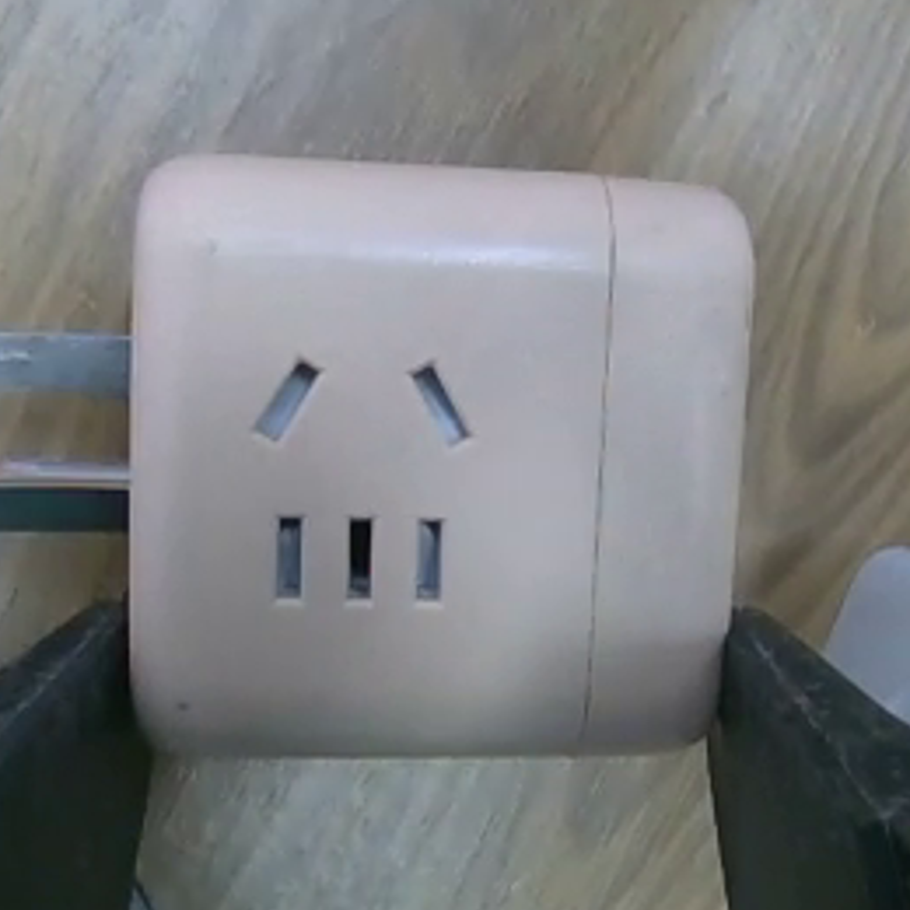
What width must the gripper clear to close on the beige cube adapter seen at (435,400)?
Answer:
About 2.2 in
